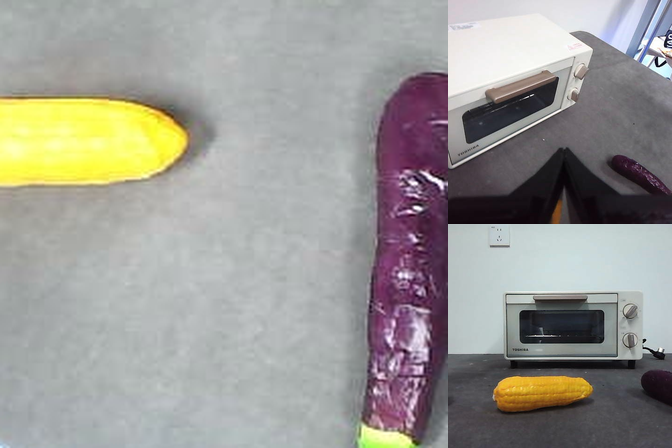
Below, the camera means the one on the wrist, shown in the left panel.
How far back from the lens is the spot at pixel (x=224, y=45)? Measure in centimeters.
44.0
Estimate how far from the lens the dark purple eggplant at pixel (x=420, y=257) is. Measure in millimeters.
348
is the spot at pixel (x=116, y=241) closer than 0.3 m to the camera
No
